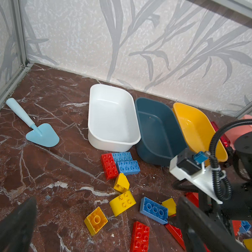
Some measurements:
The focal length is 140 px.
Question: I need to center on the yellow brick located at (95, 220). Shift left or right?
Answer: From what I can see, left.

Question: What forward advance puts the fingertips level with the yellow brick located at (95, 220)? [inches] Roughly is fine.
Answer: Looks like 5 in.

